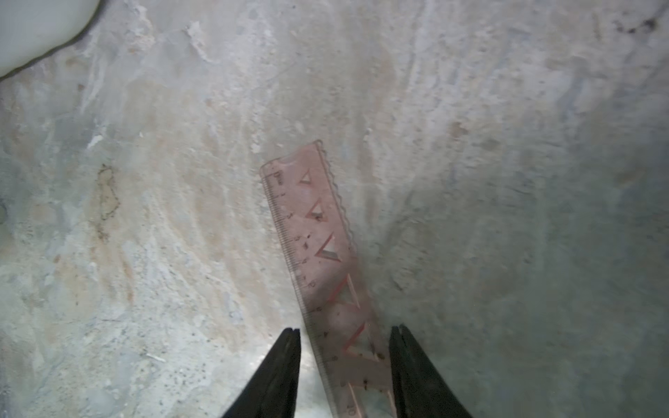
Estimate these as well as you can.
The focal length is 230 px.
- Give me the range from the camera to the pinkish stencil ruler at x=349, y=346. Report lengths in mm. Reply in plain English.
- 103mm from the camera.
- Gripper vs the triangle at x=328, y=251 in the camera picture: move up or move down to point straight at it? Reply in plain English.
- Needs to go up.
- What's the sideways correction so the jaws line up with the triangle at x=328, y=251? Report lengths in mm. Reply in plain English.
- About 6mm to the left.
